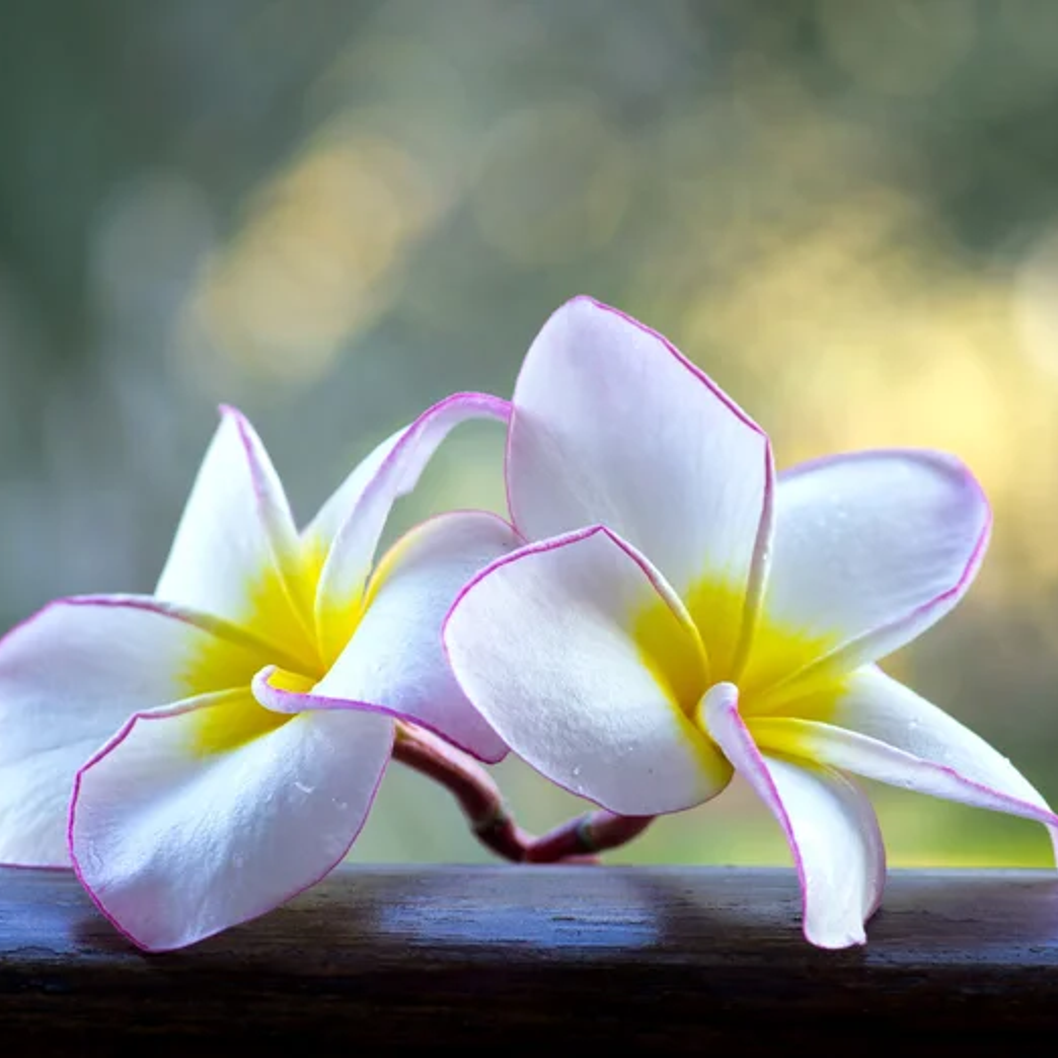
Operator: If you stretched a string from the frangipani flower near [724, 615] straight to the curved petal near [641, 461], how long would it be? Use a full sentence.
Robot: In the real scene, the frangipani flower near [724, 615] and the curved petal near [641, 461] are separated by 20mm, point to point.
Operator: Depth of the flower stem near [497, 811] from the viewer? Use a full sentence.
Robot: The z-distance from the camera to the flower stem near [497, 811] is 267mm.
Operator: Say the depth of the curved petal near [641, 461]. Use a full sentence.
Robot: In camera coordinates, the curved petal near [641, 461] has a depth of 238mm.
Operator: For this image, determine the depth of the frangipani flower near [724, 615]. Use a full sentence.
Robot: Seen from the camera, the frangipani flower near [724, 615] lies at a depth of 237mm.
